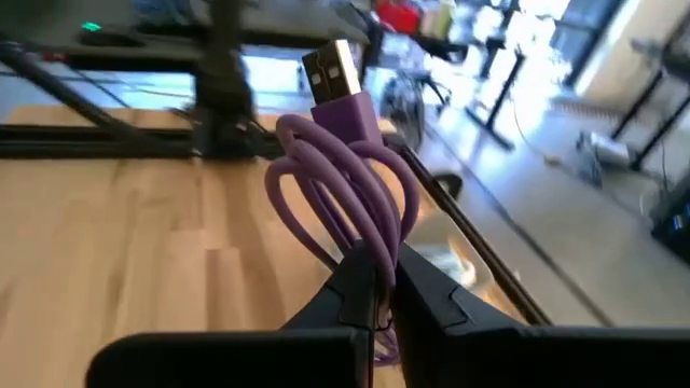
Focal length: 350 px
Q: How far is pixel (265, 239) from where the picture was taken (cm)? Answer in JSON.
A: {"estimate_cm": 50.0}
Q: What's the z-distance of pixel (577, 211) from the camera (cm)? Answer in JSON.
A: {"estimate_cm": 246.6}
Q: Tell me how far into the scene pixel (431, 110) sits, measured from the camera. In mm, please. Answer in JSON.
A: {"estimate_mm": 3408}
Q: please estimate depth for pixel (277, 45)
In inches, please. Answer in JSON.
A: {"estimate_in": 35.6}
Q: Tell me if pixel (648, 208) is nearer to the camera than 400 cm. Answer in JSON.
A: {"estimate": true}
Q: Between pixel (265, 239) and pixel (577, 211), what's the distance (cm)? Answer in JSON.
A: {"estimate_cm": 261.9}
